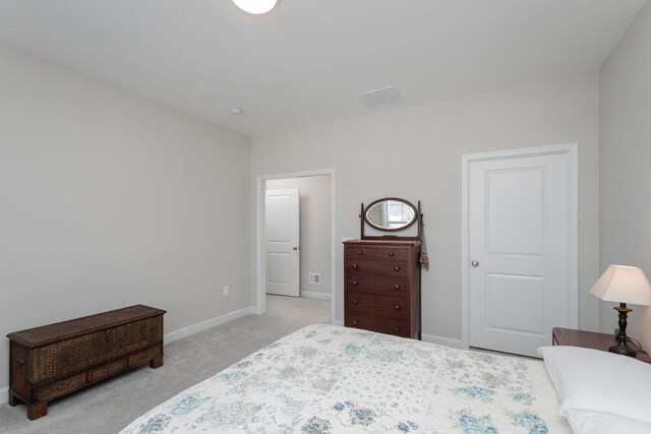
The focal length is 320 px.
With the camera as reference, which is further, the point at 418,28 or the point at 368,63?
the point at 368,63

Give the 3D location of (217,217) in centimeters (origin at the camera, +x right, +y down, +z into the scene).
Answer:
(-141, 0, 414)

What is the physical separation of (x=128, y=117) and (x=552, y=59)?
150 inches

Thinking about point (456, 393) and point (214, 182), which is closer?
point (456, 393)

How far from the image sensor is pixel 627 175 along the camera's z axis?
2.12 m

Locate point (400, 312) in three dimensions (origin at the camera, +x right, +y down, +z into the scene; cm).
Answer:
(71, 91, 301)

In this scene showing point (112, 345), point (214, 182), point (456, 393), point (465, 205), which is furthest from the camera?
point (214, 182)

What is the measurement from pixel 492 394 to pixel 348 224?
107 inches

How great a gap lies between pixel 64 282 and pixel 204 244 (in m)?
1.50

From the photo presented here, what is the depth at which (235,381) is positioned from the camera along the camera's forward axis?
4.62 feet

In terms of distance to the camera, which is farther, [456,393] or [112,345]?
[112,345]

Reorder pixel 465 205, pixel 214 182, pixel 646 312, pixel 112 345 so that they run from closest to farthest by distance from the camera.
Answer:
pixel 646 312 → pixel 112 345 → pixel 465 205 → pixel 214 182

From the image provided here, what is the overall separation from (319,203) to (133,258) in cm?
314

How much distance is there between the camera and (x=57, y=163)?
2.63 meters

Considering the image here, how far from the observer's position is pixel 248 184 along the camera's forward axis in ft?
15.2

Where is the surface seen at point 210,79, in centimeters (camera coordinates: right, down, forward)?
(-104, -124, 286)

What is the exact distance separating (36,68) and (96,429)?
270 centimetres

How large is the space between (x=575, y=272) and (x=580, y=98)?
5.03 ft

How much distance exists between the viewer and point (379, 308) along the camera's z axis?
3.10 metres

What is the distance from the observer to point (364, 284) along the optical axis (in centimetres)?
319

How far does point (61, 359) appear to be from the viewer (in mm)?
2275

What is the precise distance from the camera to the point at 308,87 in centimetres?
304

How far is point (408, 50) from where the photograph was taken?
239 cm
